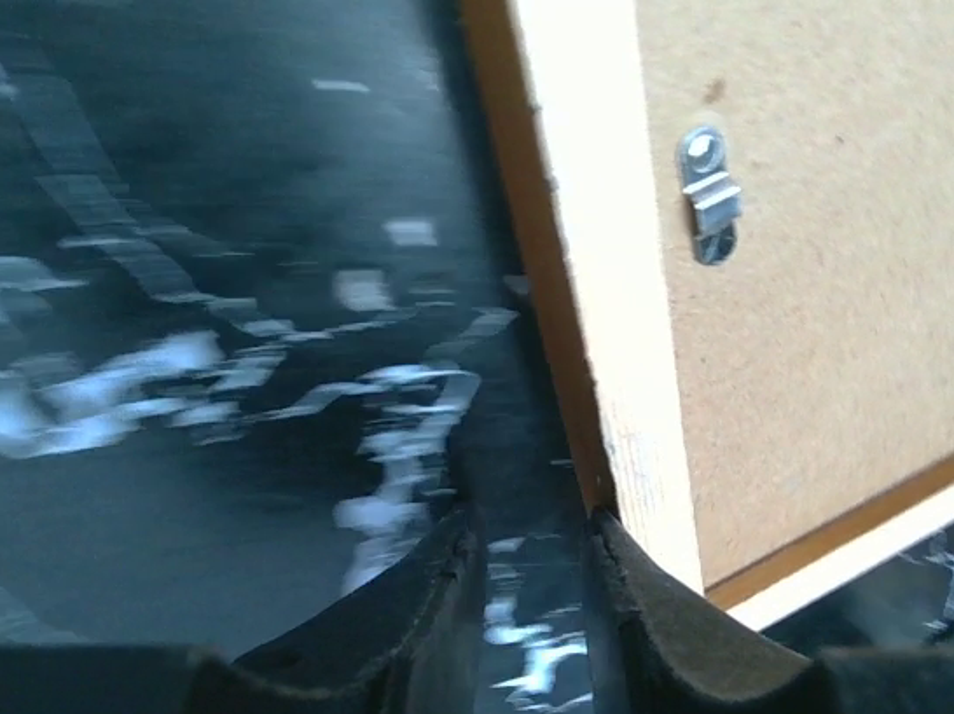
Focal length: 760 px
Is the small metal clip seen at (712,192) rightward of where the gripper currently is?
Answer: yes
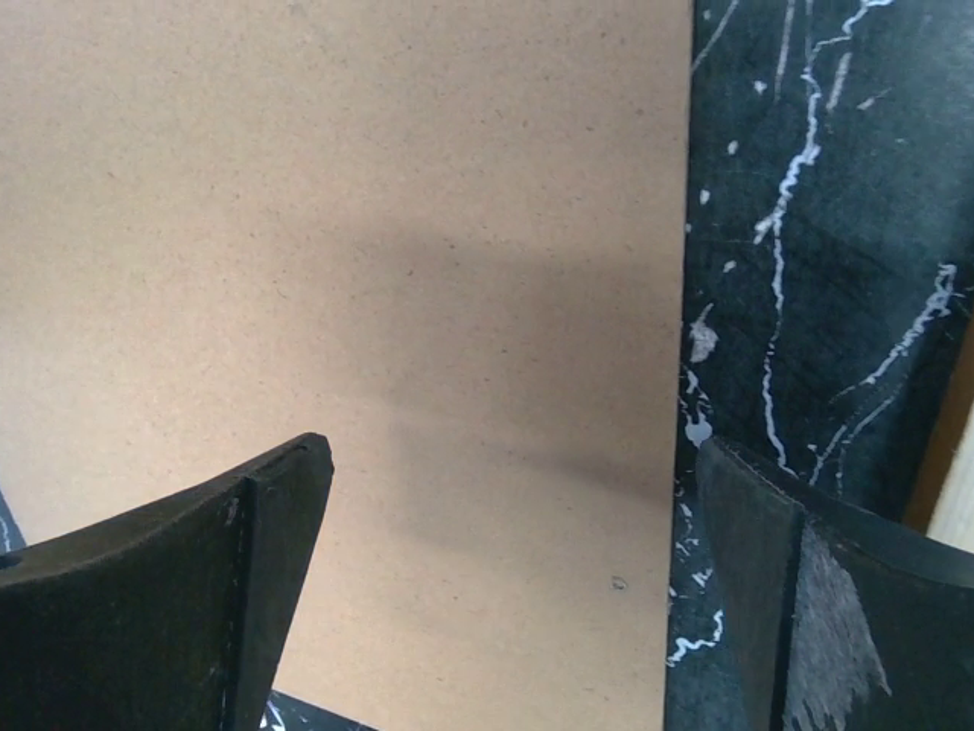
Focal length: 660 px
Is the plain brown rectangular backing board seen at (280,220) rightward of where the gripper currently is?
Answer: no
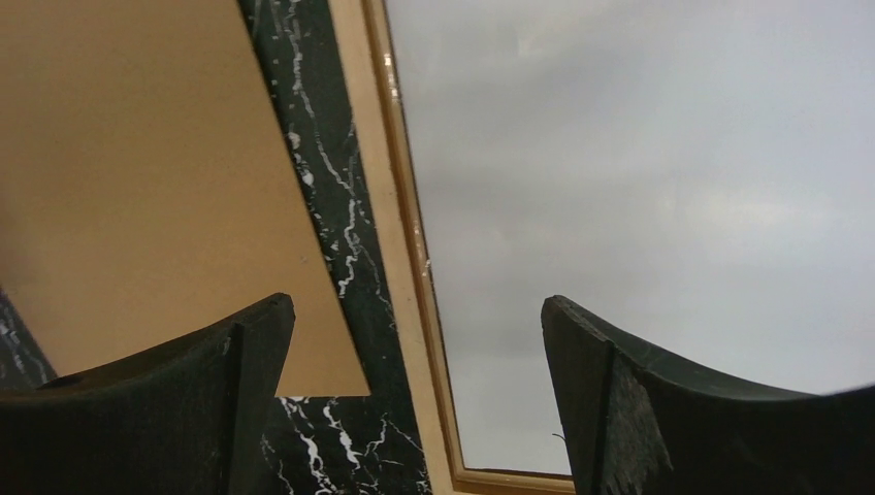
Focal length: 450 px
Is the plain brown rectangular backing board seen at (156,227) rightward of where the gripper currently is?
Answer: no
